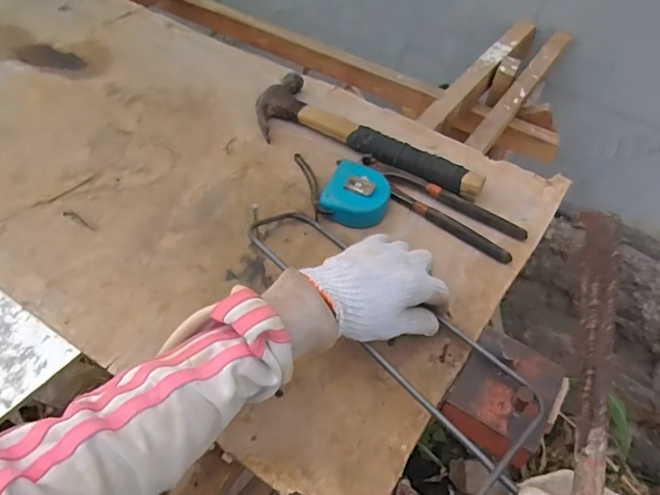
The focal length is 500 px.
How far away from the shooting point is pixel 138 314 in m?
0.528

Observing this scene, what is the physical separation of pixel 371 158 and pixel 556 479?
0.425 metres

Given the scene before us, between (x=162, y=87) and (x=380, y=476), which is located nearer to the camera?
(x=380, y=476)

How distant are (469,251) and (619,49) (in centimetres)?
81.9

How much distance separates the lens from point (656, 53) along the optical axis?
1.042 meters

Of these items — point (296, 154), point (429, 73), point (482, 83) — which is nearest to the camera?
point (296, 154)

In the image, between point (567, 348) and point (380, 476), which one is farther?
point (567, 348)

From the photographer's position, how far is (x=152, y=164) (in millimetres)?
662

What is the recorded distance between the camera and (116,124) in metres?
0.704

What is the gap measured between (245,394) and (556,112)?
44.00 inches

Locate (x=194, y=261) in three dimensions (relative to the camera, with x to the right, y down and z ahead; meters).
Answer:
(-0.149, 0.016, 0.568)

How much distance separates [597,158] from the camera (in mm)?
1218

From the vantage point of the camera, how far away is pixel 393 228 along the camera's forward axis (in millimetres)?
605

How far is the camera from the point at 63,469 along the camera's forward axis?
1.005 feet

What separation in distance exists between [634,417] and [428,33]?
136.8cm

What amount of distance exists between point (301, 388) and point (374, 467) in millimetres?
100

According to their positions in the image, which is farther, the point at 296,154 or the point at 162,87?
the point at 162,87

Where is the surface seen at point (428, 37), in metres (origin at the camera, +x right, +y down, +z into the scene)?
(0.254, -0.538, 1.269)

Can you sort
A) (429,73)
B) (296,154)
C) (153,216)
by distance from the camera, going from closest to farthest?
(153,216), (296,154), (429,73)

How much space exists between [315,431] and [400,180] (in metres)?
0.322

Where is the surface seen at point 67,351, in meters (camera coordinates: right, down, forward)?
(-0.256, 0.102, 0.511)

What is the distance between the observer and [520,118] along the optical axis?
38.03 inches

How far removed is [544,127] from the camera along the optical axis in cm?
95.4
